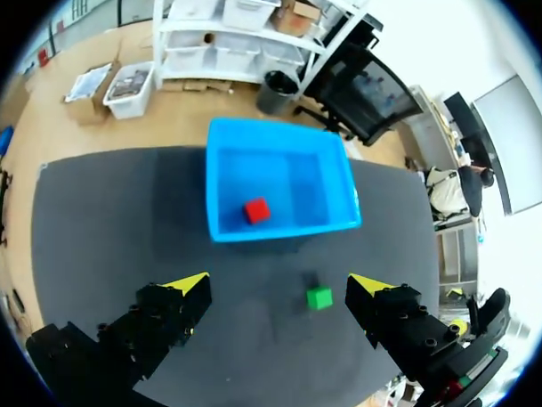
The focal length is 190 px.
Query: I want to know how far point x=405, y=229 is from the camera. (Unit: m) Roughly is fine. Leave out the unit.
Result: 0.44
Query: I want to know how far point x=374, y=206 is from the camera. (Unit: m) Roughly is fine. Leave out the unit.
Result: 0.40
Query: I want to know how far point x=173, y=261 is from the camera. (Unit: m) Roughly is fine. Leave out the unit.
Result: 0.23
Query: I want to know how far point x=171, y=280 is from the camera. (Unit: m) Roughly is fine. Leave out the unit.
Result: 0.22
